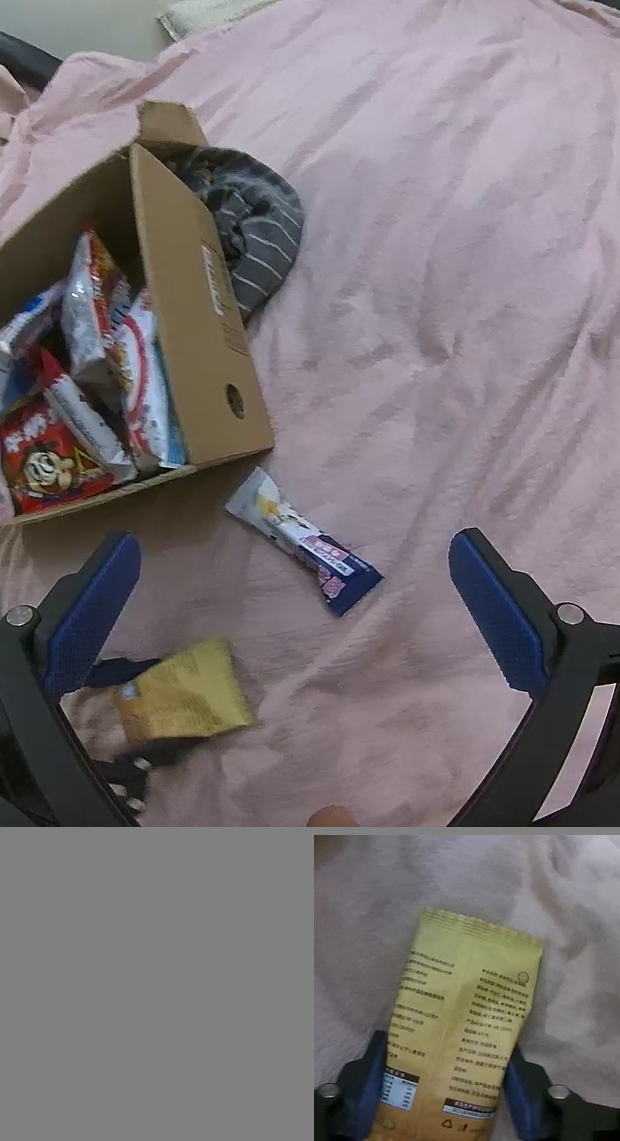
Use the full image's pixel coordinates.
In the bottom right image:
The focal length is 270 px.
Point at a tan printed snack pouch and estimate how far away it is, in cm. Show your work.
Location: (464, 1027)
Endpoints: (390, 1021), (510, 1056)
Size in pixels = sqrt((510 - 390)^2 + (1056 - 1021)^2) = 125 px
Real size ≈ 4.7 cm
Depth = focal length * real size / size in pixels = 270 * 4.7 / 125 = 10.2 cm
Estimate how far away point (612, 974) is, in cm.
12.8
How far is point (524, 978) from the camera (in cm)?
10.3
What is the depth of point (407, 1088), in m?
0.093
